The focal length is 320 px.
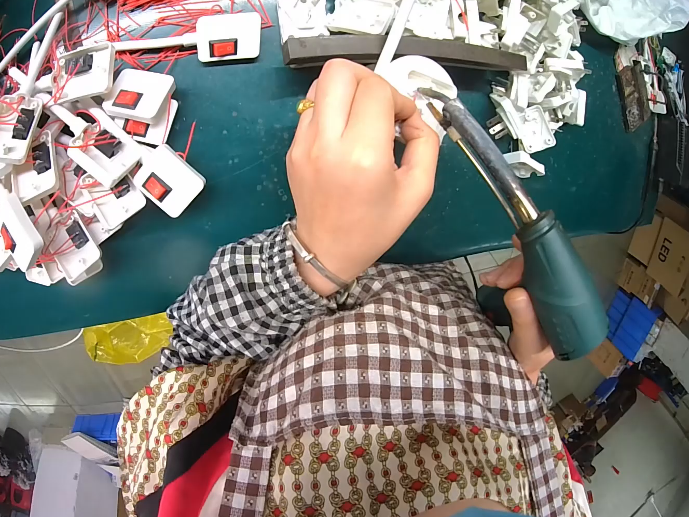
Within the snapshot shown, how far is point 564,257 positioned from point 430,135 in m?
0.106

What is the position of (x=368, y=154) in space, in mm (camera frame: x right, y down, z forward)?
(12, -49, 144)

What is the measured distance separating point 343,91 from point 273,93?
0.356ft

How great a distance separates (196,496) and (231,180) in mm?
236

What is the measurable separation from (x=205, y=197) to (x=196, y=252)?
5.2 cm

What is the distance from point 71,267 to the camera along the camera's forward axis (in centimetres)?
18.0

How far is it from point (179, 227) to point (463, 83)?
301 mm

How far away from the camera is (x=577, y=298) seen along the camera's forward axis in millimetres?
142

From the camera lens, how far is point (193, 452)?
6.10 inches

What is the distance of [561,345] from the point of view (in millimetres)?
154

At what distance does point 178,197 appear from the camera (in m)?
0.206

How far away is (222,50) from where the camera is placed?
0.600 ft

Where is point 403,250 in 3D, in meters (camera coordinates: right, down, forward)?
(0.062, -0.009, 0.334)

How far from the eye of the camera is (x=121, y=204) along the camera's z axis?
186 mm

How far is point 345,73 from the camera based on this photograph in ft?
0.474

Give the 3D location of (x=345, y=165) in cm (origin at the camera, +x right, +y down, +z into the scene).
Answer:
(0.1, -4.4, 14.7)

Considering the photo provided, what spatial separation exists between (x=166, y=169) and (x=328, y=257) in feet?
0.435

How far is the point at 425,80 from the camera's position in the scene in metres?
0.183
